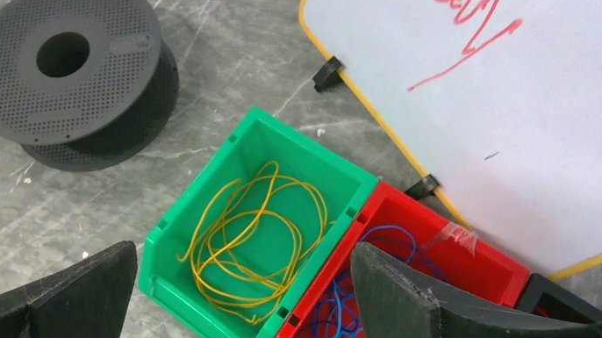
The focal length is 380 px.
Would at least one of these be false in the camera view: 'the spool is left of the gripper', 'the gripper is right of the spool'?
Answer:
no
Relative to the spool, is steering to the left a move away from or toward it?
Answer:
toward
